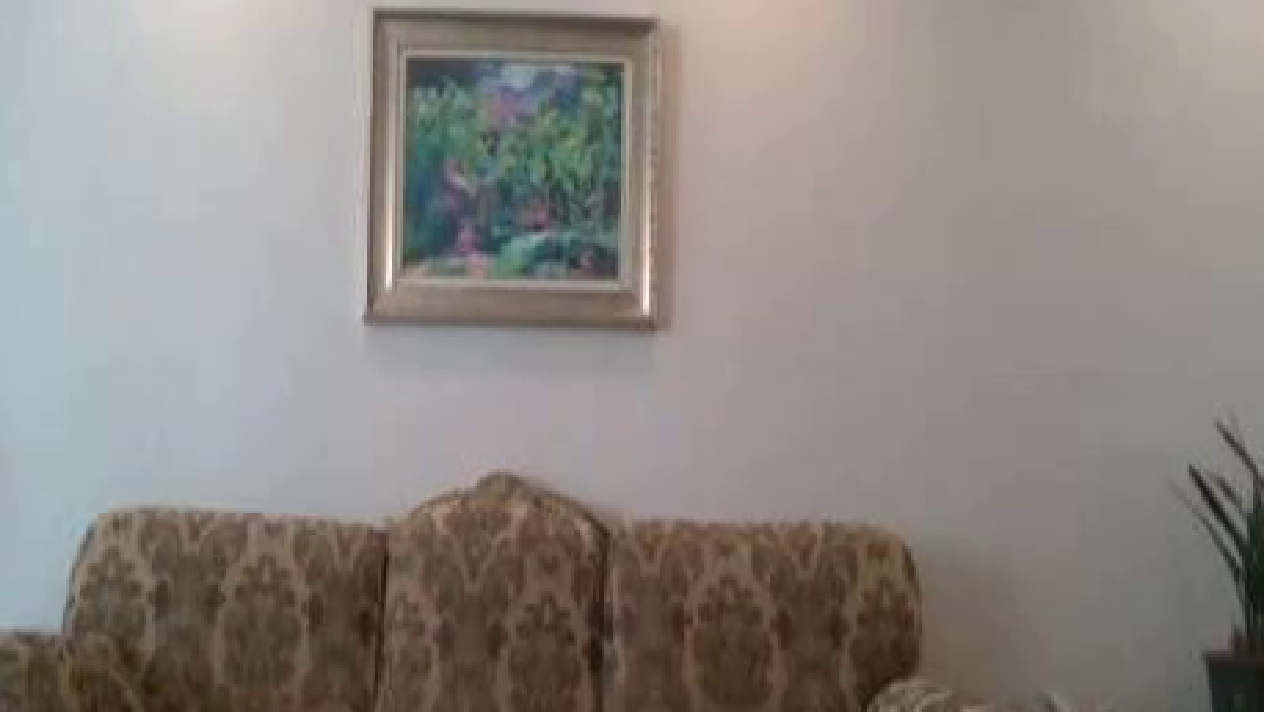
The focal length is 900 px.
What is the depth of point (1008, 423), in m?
2.442
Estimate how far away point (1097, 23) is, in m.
2.507
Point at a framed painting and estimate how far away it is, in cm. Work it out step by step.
Pixel: (517, 125)
Opposite edges: (373, 165), (657, 172)
Size in the image = √((657 − 373)² + (172 − 165)²) = 284 px
Physical size ≈ 77.2 cm
Distance from the camera = focal length × physical size / size in the image = 900 × 77.2 / 284 = 244.6 cm
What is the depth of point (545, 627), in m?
2.094
